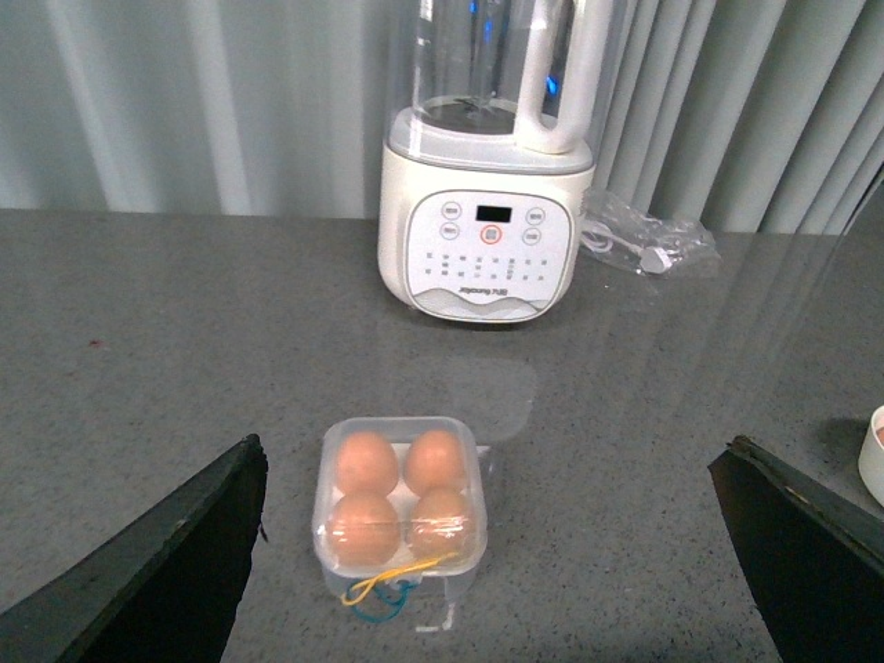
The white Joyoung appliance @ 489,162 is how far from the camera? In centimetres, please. Estimated at 48.6 cm.
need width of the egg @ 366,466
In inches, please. Close to 1.5 in.
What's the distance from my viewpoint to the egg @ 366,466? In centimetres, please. It's roughly 34.8 cm from the lens.
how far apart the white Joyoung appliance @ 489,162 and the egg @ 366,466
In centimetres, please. It comes to 28.8 cm.
